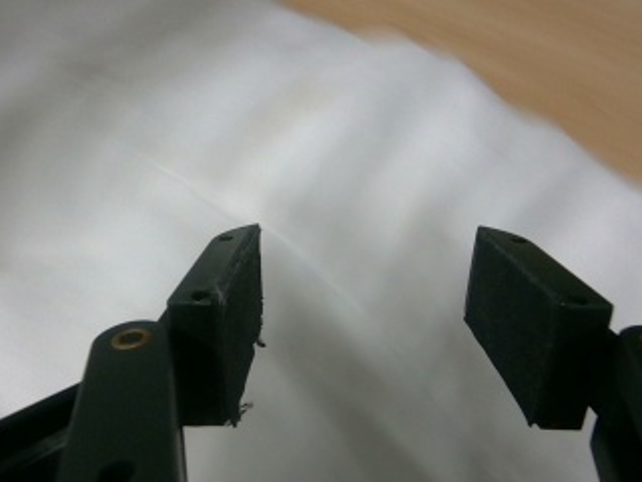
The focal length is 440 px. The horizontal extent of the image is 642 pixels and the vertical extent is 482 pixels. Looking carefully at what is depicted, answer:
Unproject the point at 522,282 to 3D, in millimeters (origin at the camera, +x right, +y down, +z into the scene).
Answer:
(36, 7, 77)

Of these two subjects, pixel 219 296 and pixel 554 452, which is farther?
pixel 554 452

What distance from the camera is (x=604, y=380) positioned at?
67mm

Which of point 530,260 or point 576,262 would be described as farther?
point 576,262

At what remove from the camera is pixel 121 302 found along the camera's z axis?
17.5cm

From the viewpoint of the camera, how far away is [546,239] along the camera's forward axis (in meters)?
0.183

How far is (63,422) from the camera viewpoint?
6.3 cm

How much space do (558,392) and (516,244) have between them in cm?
3.0

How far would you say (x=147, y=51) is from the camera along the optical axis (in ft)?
0.855

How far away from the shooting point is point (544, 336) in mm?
71

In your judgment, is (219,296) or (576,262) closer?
(219,296)

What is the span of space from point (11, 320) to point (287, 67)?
0.183 metres

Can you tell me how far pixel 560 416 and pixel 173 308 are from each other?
0.219 feet

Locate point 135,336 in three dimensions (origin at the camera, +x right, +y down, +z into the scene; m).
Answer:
(-0.030, 0.015, 0.070)

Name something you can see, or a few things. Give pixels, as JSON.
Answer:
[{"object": "white cloth", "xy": [99, 151]}]

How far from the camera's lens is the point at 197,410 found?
0.076 meters

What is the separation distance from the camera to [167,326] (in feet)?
0.233

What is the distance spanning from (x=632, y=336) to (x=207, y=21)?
0.943ft
